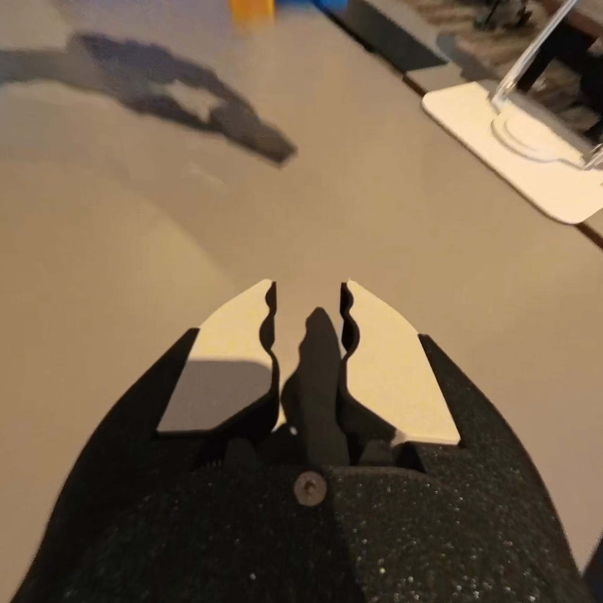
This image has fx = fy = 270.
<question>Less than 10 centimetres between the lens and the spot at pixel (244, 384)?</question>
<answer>Yes.</answer>
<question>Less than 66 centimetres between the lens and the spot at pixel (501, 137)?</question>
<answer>Yes.</answer>
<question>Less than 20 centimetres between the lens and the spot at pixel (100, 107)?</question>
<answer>No.</answer>
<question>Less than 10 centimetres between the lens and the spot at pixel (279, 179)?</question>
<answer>No.</answer>
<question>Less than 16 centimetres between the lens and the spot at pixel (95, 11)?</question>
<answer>No.</answer>
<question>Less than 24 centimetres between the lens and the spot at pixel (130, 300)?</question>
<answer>Yes.</answer>
